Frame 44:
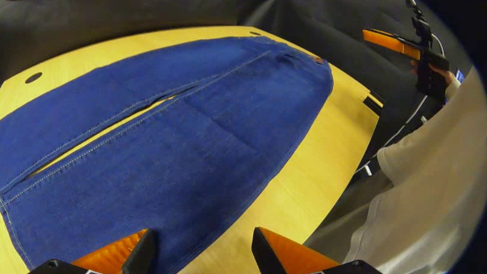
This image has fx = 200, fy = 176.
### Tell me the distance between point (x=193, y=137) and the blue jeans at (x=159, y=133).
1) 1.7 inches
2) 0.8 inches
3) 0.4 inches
1

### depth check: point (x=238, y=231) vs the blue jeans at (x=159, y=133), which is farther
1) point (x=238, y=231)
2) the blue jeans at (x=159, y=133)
2

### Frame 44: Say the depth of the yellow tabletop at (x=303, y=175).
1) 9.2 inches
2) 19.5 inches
1

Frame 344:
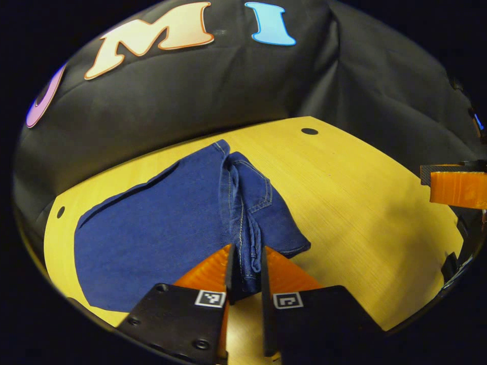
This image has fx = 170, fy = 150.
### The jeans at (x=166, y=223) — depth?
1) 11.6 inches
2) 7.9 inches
2

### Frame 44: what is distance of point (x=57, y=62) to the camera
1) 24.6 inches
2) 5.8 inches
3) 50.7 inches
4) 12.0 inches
4

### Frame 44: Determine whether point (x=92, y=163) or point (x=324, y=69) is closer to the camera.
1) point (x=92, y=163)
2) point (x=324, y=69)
1

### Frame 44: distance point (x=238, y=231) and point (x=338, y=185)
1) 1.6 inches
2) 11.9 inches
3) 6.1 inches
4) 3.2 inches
3

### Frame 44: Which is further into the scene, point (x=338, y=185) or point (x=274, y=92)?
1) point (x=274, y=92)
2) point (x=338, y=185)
1

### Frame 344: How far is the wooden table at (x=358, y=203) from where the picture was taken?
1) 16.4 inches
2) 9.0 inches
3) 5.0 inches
2

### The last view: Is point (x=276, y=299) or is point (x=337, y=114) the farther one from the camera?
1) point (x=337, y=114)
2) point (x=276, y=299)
1

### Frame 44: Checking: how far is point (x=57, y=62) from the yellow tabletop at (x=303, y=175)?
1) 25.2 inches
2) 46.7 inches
1

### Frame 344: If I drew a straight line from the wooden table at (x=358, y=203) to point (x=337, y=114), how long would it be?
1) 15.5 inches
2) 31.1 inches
1

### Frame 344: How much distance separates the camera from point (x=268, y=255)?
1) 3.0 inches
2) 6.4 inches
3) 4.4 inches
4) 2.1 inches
3

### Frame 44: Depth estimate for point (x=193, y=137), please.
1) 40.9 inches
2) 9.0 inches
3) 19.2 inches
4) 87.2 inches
2

